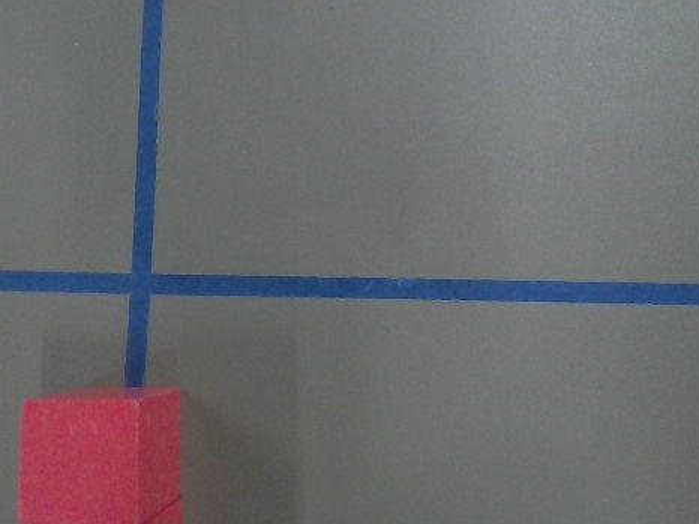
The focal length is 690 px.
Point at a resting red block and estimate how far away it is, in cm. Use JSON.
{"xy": [99, 466], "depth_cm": 27.8}
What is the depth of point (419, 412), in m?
0.32
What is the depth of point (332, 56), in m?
0.34
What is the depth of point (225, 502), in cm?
32.1
